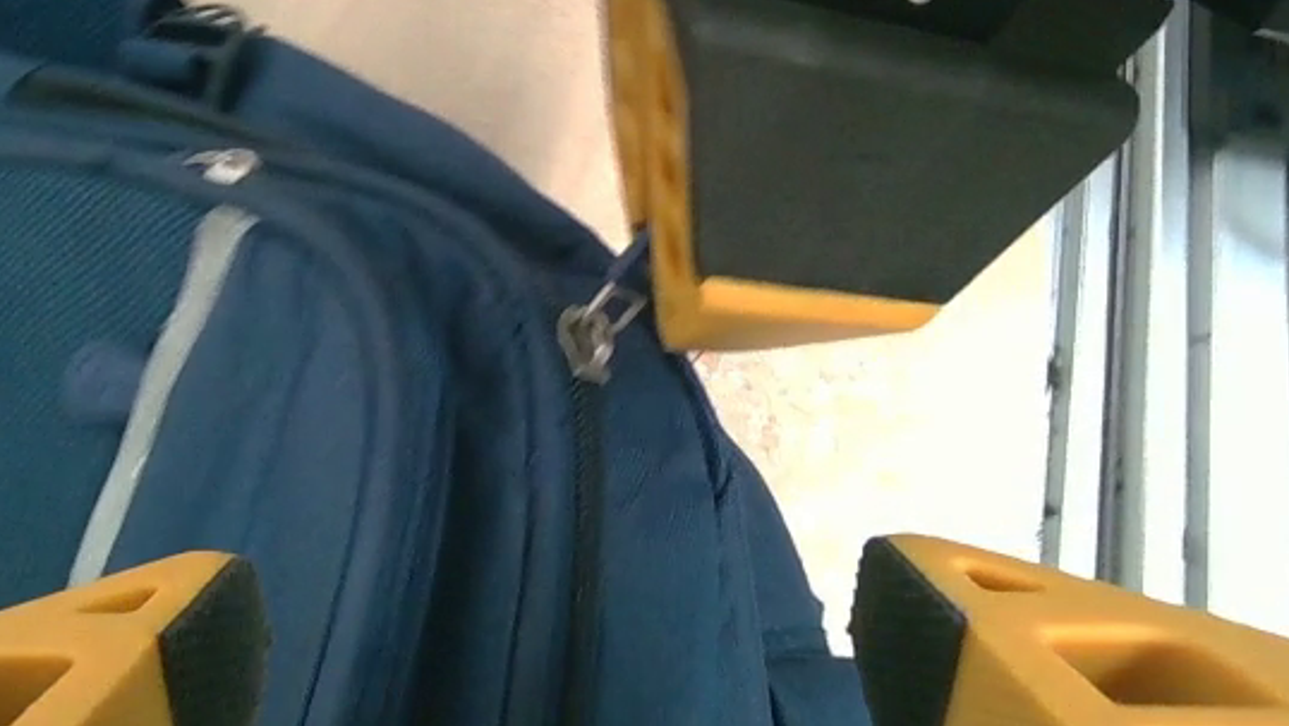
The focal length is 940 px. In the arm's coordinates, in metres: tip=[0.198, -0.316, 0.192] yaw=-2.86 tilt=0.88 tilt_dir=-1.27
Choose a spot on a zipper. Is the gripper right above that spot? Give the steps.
Zipper: pixel (590, 324)
Spot straight below the gripper: (557, 608)
Error right in the picture ~ 0.006 m
Error up in the picture ~ 0.042 m
Picture right, in the arm's axes = (cos(yaw), sin(yaw)) = (cos(-2.86), sin(-2.86)) = (-0.961, -0.278)
Picture up, in the arm's axes = (-sin(yaw), cos(yaw)) = (0.278, -0.961)
Move = error right * picture right + error up * picture up = 0.006 * (-0.961, -0.278) + 0.042 * (0.278, -0.961) = (0.006, -0.042) m
Target = tip + move = (0.198, -0.316) + (0.006, -0.042) = (0.204, -0.358) m
Length of the move = sqrt(0.006**2 + (-0.042)**2) = 0.042 m
Lined up (within 0.02 m)? 0.042 >= 0.02, so no
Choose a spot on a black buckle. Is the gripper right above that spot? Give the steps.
Black buckle: pixel (212, 29)
Spot straight below the gripper: (557, 608)
Error right in the picture ~ -0.094 m
Error up in the picture ~ 0.147 m
Picture right, in the arm's axes = (cos(yaw), sin(yaw)) = (cos(-2.86), sin(-2.86)) = (-0.961, -0.278)
Picture up, in the arm's axes = (-sin(yaw), cos(yaw)) = (0.278, -0.961)
Move = error right * picture right + error up * picture up = -0.094 * (-0.961, -0.278) + 0.147 * (0.278, -0.961) = (0.131, -0.115) m
Target = tip + move = (0.198, -0.316) + (0.131, -0.115) = (0.329, -0.431) m
Length of the move = sqrt(0.131**2 + (-0.115)**2) = 0.174 m
Lined up (within 0.02 m)? 0.174 >= 0.02, so no
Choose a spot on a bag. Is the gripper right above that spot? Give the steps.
Bag: pixel (185, 293)
Spot straight below the gripper: (557, 608)
Error right in the picture ~ -0.065 m
Error up in the picture ~ 0.051 m
Picture right, in the arm's axes = (cos(yaw), sin(yaw)) = (cos(-2.86), sin(-2.86)) = (-0.961, -0.278)
Picture up, in the arm's axes = (-sin(yaw), cos(yaw)) = (0.278, -0.961)
Move = error right * picture right + error up * picture up = -0.065 * (-0.961, -0.278) + 0.051 * (0.278, -0.961) = (0.077, -0.031) m
Target = tip + move = (0.198, -0.316) + (0.077, -0.031) = (0.275, -0.347) m
Length of the move = sqrt(0.077**2 + (-0.031)**2) = 0.083 m
Lined up (within 0.02 m)? 0.083 >= 0.02, so no
